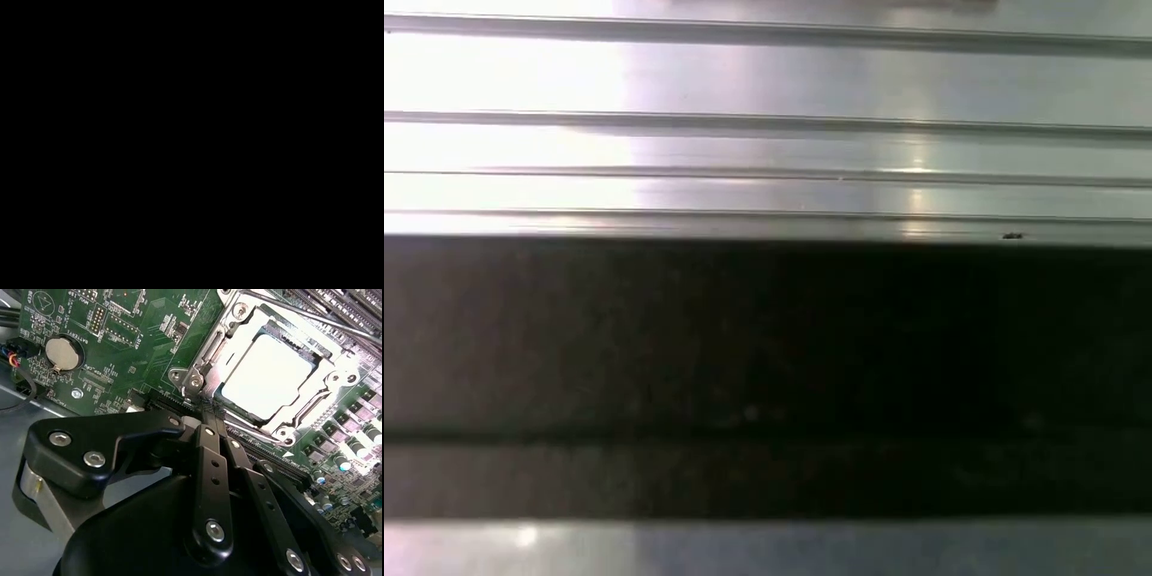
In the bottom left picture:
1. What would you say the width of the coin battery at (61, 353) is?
About 0.022 m across.
